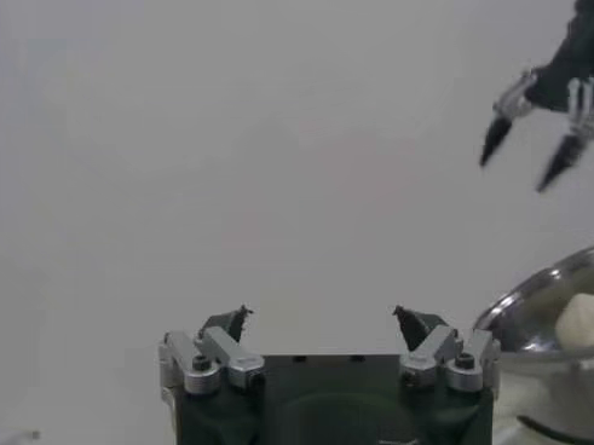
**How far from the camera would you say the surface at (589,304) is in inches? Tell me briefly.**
Close to 15.5 inches.

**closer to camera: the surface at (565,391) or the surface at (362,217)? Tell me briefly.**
Closer: the surface at (565,391)

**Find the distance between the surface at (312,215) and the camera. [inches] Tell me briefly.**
Roughly 26.1 inches.

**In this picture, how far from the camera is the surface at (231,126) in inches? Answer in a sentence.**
I'd say 26.1 inches.

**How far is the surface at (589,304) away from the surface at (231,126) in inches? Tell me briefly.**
roughly 21.3 inches

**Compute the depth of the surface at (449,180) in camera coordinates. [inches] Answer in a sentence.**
It's about 26.4 inches away.

